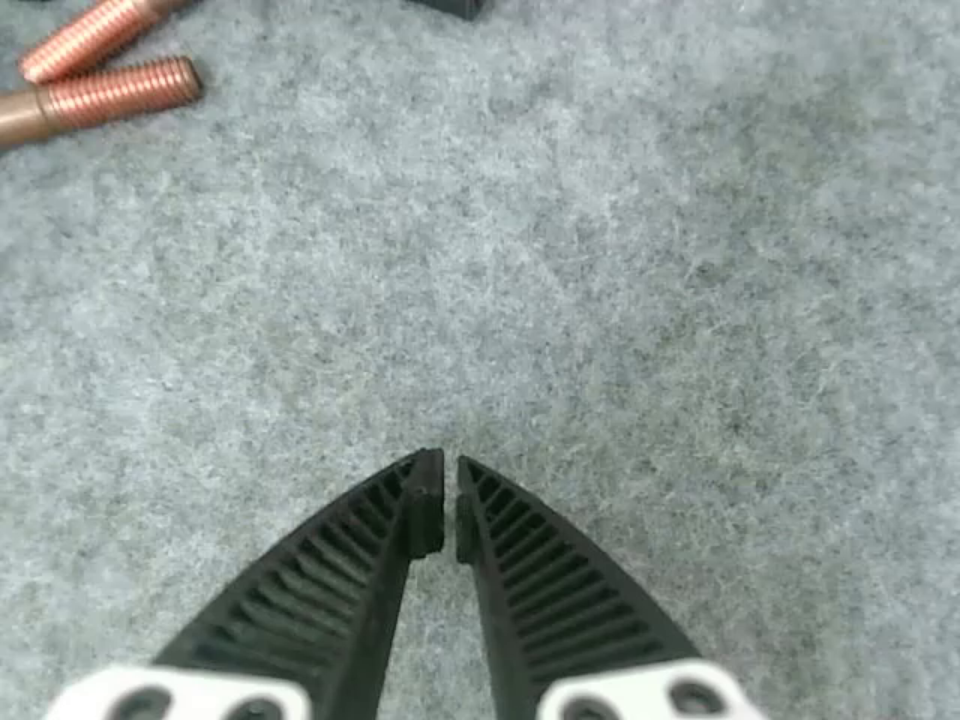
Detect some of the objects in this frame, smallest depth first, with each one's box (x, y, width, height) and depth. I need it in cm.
1. black plastic part: [154, 450, 290, 270]; 9.0 cm
2. black plastic part: [456, 458, 243, 262]; 9.1 cm
3. copper threaded bolt: [0, 57, 202, 90]; 13.6 cm
4. copper threaded bolt: [20, 0, 170, 84]; 13.9 cm

